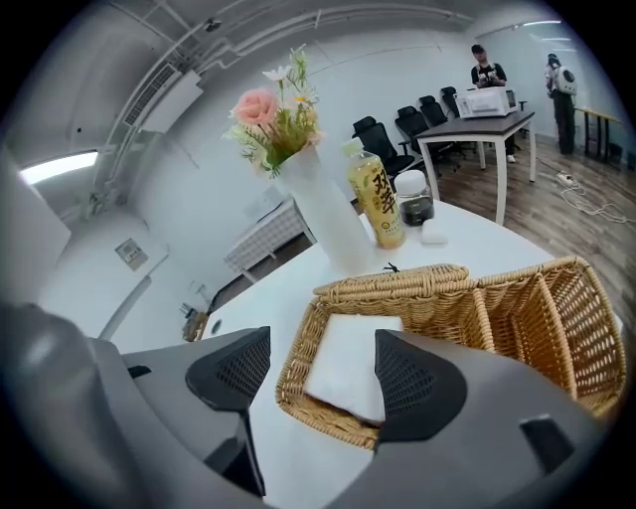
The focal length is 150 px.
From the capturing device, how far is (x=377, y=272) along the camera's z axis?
254 millimetres

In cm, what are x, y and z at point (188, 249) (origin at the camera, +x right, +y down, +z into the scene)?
(-243.2, -12.7, 228.2)

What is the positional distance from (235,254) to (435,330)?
1666 mm

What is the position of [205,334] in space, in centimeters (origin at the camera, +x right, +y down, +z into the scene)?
(-42.5, 29.5, 44.5)

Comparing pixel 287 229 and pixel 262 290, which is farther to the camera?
pixel 287 229

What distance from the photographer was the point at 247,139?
147 millimetres

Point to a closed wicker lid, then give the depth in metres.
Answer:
[394, 281], 0.130 metres

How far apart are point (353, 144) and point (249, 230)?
1.809m

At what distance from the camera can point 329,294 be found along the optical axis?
0.545ft

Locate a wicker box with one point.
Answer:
(518, 319)

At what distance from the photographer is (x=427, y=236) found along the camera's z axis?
225 mm

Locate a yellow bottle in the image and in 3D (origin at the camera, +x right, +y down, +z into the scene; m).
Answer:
[375,204], at (0.088, -0.080, 0.219)

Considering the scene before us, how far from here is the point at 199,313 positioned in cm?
213.0

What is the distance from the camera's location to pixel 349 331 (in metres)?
0.152

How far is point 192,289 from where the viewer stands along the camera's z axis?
2.376 meters

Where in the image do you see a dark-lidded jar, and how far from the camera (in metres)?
(412, 200), 0.246 metres

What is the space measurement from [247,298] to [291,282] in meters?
0.190

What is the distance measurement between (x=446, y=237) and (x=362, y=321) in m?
0.208

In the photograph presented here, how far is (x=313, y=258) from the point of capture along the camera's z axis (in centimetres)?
41.7

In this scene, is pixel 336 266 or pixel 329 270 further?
pixel 329 270

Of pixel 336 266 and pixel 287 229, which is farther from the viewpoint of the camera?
pixel 287 229
